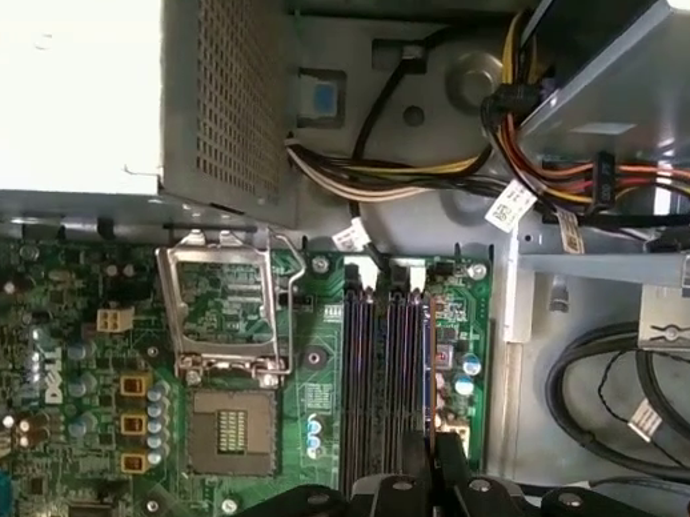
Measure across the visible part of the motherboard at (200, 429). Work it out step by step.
Actual span ≈ 22.6 cm
Endpoints: (4, 429), (484, 429)
Span in the image = 484 − 4 = 480 px
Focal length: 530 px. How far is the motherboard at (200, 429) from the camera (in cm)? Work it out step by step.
Distance = focal length × actual span ÷ span in the image = 530 × 22.6 ÷ 480 = 25.0 cm
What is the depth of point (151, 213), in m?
0.161
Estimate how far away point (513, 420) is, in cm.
26.6
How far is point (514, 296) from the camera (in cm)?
24.9
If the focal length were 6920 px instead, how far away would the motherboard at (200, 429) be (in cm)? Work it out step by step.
Distance = focal length × actual span ÷ span in the image = 6920 × 22.6 ÷ 480 = 325.8 cm
